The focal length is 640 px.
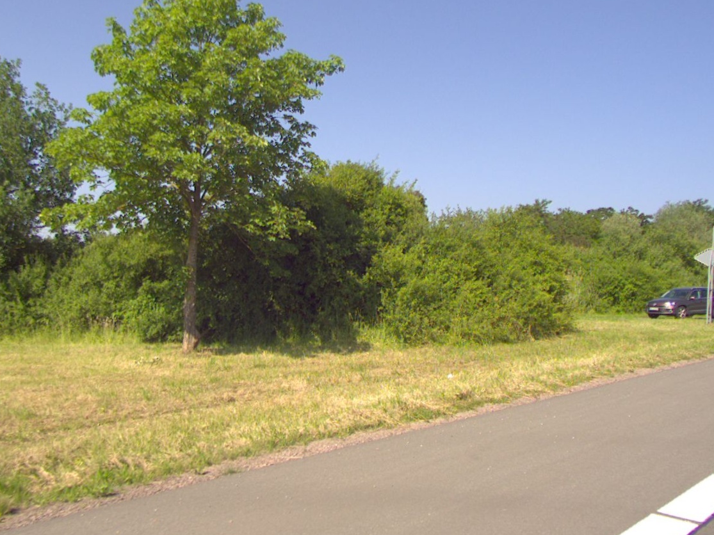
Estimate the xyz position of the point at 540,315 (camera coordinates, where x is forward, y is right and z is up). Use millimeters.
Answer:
(19303, 5146, -1315)

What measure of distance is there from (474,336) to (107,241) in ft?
38.4

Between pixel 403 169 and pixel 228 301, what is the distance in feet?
24.5

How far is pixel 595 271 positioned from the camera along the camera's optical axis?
160ft

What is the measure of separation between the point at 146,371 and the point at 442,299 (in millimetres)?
8724

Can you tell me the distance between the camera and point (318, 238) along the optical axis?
18.3m

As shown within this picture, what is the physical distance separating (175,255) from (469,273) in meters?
8.36

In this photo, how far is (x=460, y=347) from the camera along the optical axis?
16410mm

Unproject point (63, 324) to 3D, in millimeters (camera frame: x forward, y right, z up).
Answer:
(19331, -9479, -1786)

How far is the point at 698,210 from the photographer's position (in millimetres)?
87116

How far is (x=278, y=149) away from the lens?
15.0 metres

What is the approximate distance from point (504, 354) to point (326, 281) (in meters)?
5.25

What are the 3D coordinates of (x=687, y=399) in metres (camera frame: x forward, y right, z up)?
(9.27, 4.31, -1.70)

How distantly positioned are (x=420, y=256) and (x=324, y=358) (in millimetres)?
5484

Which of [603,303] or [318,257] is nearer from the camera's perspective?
[318,257]

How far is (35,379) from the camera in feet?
37.7

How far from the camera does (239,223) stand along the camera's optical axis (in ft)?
54.6

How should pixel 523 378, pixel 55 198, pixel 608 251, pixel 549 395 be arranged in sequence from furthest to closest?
pixel 608 251 > pixel 55 198 > pixel 523 378 > pixel 549 395

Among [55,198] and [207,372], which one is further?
[55,198]

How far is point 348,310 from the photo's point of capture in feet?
58.5

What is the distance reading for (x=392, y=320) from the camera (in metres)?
16.7

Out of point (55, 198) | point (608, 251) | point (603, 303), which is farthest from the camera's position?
point (608, 251)

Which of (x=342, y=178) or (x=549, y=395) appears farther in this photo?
(x=342, y=178)
